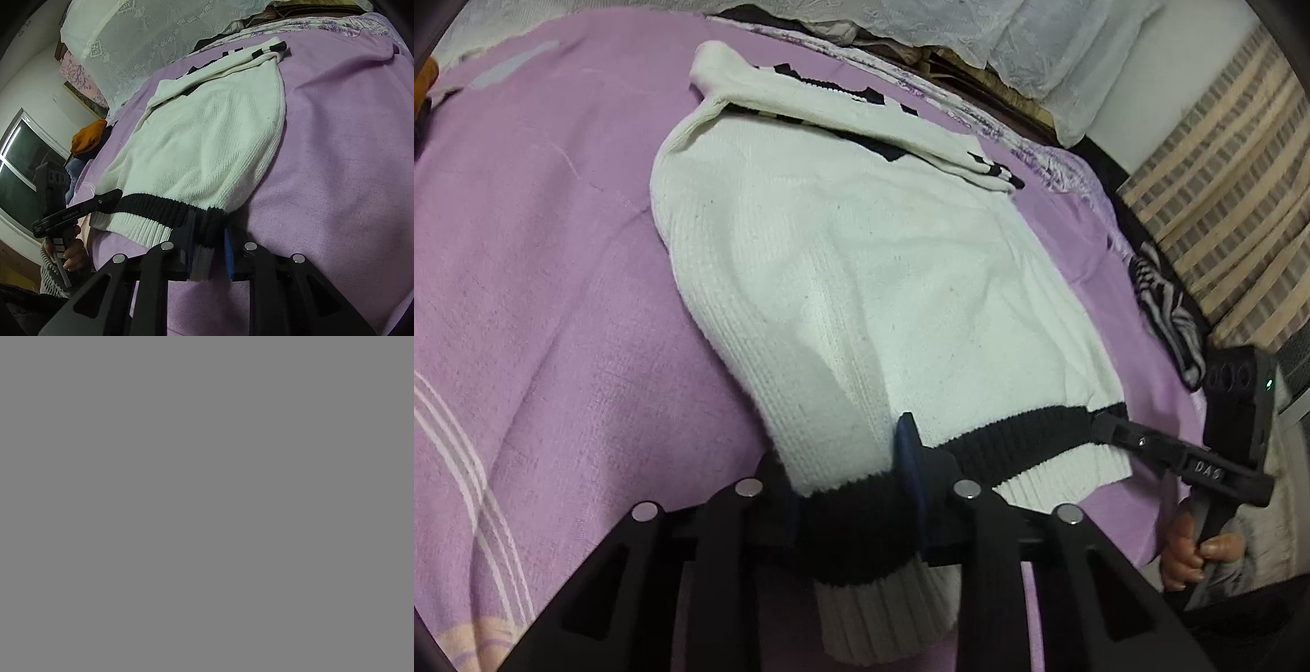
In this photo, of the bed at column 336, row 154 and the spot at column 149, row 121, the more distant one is the spot at column 149, row 121.
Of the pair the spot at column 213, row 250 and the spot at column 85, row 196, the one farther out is the spot at column 85, row 196.
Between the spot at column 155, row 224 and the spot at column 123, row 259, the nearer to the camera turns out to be the spot at column 123, row 259.
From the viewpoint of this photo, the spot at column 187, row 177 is 5.7in away.
